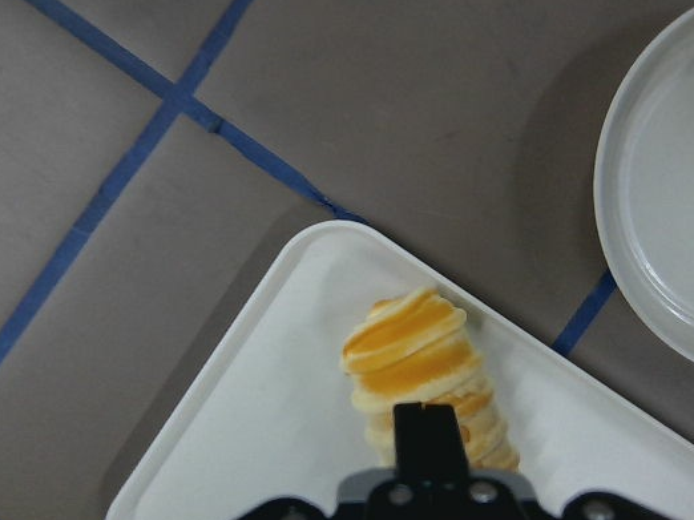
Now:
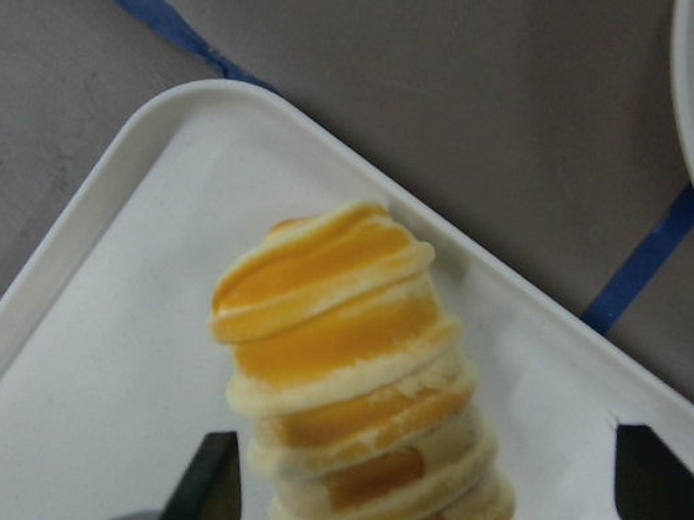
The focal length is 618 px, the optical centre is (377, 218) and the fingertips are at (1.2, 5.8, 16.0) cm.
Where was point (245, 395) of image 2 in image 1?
[367, 402]
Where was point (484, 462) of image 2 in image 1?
[501, 433]
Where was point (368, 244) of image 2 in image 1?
[432, 313]
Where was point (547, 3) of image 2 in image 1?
[522, 161]
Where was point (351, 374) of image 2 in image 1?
[428, 387]
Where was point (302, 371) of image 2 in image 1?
[402, 387]
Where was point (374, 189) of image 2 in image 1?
[428, 279]
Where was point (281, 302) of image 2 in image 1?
[389, 349]
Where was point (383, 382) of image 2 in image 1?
[445, 390]
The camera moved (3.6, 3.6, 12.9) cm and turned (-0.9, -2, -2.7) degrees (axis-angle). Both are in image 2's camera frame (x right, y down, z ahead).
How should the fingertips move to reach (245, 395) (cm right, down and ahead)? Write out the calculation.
Same point in image 1: (367, 402)
Lens distortion: small
Corrected for the turn = (367, 402) rotated by (0.9, 2, 2.7) degrees = (380, 391)
Shift in x = 380 - 245 = 135 px
Pixels from centre = 380 - 377 = 3 px
Depth = (focal length × move right - pixels from centre × move ahead) / shift = (618 × 3.6 - 3 × 12.9) / 135 = (2224.8 - 38.7) / 135 = 2186.1 / 135 = 16.2 cm
Right of the camera = (x - centre x) × depth / focal length = (245 - 377) × 16.2 / 618 = -3.5 cm
Down from the camera = (y - centre y) × depth / focal length = (395 - 218) × 16.2 / 618 = 4.6 cm
Offset = (right, down, depth) - fingertips = (-3.5, 4.6, 16.2) - (1.2, 5.8, 16.0) = (-4.7, -1.2, 0.2) cm
Between the fingers? maybe
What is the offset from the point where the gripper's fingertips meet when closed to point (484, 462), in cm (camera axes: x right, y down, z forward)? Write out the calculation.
Same point in image 1: (501, 433)
Lens distortion: small
Corrected for the turn = (501, 433) rotated by (0.9, 2, 2.7) degrees = (513, 430)
Shift in y = 430 - 462 = -32 px
Pixels from centre = 430 - 218 = 212 px
Depth = (focal length × move down - pixels from centre × move ahead) / shift = (618 × 3.6 - 212 × 12.9) / (-32) = (2224.8 - 2734.8) / (-32) = -510 / (-32) = 15.9 cm
Right of the camera = (x - centre x) × depth / focal length = (484 - 377) × 15.9 / 618 = 2.8 cm
Down from the camera = (y - centre y) × depth / focal length = (462 - 218) × 15.9 / 618 = 6.3 cm
Offset = (right, down, depth) - fingertips = (2.8, 6.3, 15.9) - (1.2, 5.8, 16.0) = (1.6, 0.5, -0.1) cm
Between the fingers? yes
